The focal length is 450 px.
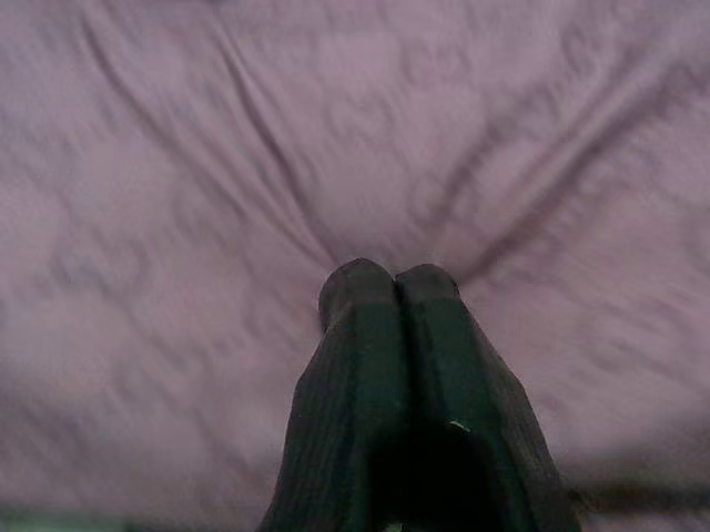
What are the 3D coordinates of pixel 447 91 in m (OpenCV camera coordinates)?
(0.024, -0.043, 0.114)

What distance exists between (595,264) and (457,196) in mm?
40

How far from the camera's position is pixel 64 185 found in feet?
0.36

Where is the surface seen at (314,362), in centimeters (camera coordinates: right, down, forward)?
(-0.6, 1.6, 6.9)

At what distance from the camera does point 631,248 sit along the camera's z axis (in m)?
0.12

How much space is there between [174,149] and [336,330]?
2.69 inches

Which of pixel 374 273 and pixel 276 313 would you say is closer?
pixel 374 273

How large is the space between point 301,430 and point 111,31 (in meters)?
0.09

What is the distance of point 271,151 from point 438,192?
1.65 inches

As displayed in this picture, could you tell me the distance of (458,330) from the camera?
67 mm

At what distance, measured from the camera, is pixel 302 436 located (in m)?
0.06

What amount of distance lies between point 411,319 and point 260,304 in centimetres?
5.3

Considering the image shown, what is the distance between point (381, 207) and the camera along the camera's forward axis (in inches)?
4.33

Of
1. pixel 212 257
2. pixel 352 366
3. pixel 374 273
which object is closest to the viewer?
pixel 352 366

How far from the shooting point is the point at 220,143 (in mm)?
109

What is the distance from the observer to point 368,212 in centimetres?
11.0

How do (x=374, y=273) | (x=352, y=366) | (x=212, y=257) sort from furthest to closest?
(x=212, y=257) → (x=374, y=273) → (x=352, y=366)

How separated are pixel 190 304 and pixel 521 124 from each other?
96mm

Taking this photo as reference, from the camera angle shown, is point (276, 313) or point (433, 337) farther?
point (276, 313)

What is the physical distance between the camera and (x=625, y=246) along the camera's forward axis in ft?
0.38

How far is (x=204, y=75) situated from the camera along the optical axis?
105 millimetres

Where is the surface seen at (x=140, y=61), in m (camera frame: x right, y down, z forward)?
(-0.048, -0.045, 0.101)
